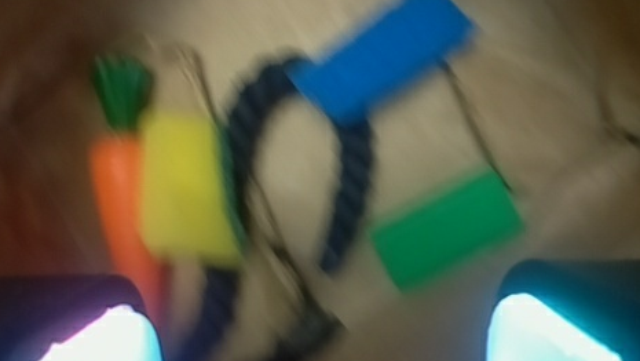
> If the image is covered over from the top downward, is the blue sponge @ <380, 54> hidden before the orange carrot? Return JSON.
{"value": "yes"}
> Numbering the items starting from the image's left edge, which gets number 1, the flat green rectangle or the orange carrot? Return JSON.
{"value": "the orange carrot"}
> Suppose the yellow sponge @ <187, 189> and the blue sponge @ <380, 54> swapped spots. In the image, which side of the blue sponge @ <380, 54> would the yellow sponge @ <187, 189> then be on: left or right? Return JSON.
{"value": "right"}
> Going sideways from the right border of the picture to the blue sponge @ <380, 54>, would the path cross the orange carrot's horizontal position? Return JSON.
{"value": "no"}
